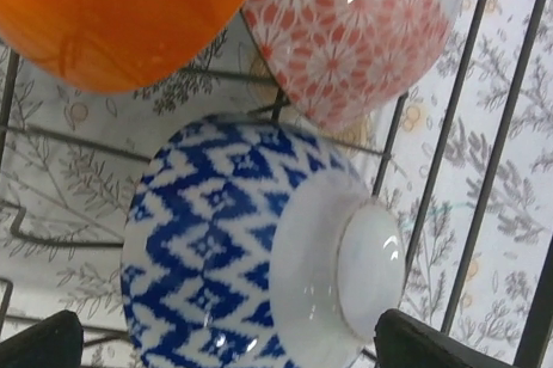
Give a pixel on a pink bowl, and its distance along the optical axis in cm. It may not be in the frame, in which case answer "NOT_FOUND".
[352, 35], 15 cm

Give the pixel coordinates of an orange bowl. It may not be in the frame, in which case answer "NOT_FOUND".
[103, 17]

